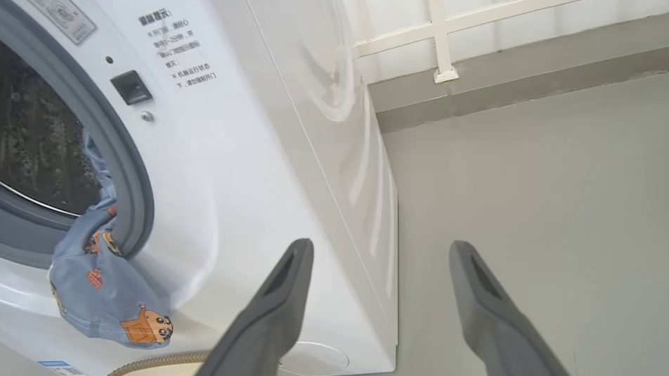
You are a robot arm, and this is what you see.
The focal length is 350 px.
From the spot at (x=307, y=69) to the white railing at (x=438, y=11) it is 702 mm.
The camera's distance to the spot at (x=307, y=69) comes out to 332 mm.
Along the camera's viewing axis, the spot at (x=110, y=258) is 365 mm out.
